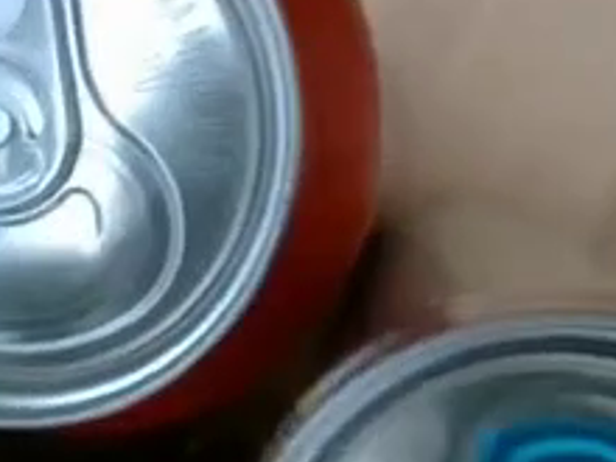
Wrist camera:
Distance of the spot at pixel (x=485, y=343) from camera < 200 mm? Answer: yep
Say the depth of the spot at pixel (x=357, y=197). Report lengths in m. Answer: 0.091 m
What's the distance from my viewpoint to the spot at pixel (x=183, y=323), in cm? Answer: 7.8 cm
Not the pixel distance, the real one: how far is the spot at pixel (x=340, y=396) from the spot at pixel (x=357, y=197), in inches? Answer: 1.1 in
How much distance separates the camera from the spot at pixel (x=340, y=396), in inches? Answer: 2.7 in
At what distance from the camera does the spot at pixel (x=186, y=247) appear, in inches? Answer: 3.1 in
